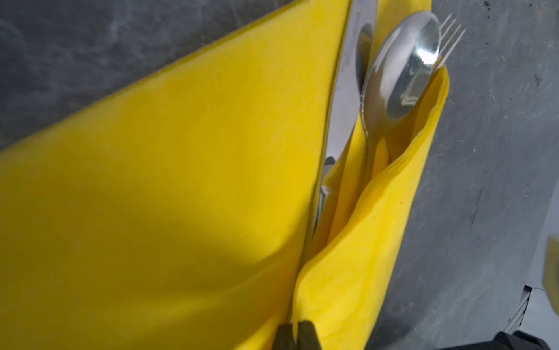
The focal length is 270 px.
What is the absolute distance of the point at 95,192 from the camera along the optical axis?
0.06 meters

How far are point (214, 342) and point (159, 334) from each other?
1.9 cm

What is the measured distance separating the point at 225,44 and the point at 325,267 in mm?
76

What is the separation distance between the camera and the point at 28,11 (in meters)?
0.05

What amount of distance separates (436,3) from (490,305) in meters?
0.37

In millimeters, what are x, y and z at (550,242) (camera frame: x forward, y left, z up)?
(102, -110, -26)

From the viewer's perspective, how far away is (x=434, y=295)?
0.21 meters

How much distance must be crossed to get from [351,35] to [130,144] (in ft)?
0.26

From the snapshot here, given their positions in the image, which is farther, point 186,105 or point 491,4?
point 491,4

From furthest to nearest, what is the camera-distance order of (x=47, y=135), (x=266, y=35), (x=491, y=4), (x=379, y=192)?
(x=491, y=4)
(x=379, y=192)
(x=266, y=35)
(x=47, y=135)

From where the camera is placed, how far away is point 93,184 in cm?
6.2

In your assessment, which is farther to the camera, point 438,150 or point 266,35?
point 438,150

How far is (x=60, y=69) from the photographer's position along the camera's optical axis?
0.06 m

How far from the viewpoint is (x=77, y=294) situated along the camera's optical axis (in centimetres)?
6.4

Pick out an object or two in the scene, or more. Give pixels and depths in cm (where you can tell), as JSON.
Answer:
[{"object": "knife", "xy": [353, 77], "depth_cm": 10.0}, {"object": "napkin", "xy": [152, 200], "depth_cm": 6.9}, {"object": "fork", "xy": [449, 51]}, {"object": "spoon", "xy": [404, 64], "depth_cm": 9.6}]

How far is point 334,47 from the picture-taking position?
92 mm

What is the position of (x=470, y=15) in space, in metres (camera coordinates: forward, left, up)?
(0.150, -0.108, 0.084)

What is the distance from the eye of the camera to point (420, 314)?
0.647 feet
